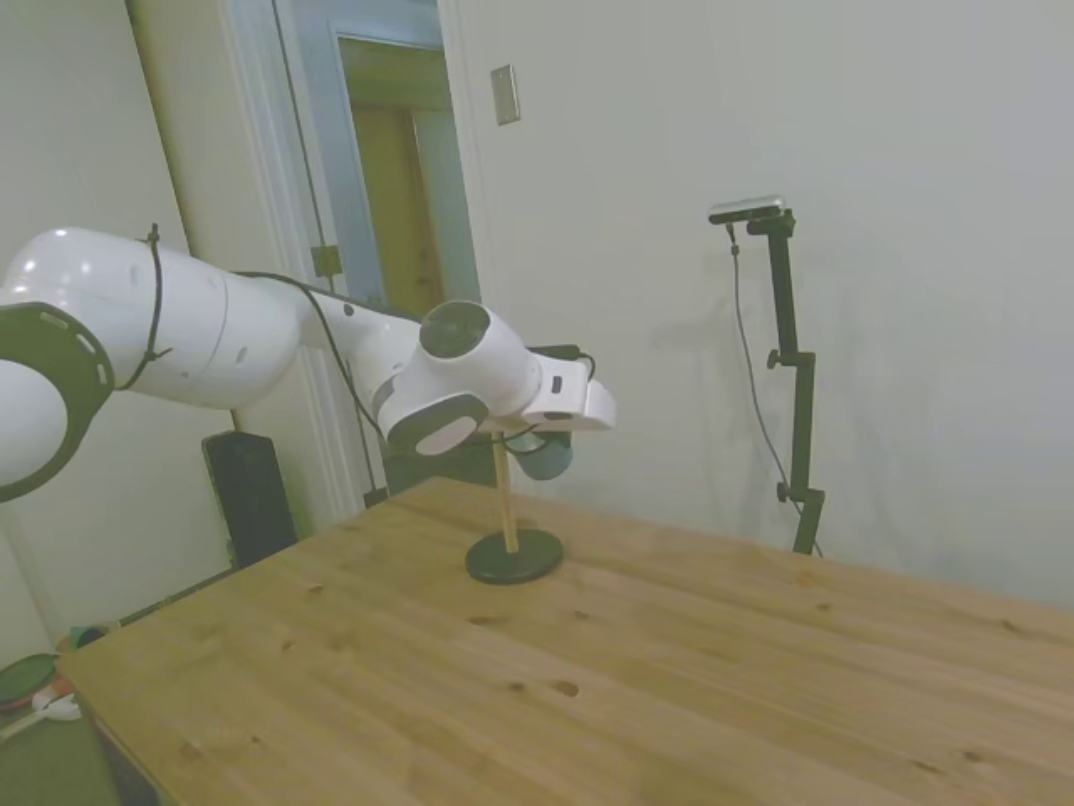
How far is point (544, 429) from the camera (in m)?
0.835
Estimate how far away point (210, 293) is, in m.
0.486
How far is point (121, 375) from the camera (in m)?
0.457
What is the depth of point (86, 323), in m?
0.425
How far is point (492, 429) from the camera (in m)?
0.862
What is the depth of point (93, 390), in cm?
39.9
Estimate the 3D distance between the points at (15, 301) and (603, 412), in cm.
54.4
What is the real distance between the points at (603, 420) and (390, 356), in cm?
25.3
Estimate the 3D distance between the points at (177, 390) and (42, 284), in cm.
10.8
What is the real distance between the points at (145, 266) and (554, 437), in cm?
53.8
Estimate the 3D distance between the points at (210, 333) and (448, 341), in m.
0.218
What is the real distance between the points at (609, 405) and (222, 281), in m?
0.445
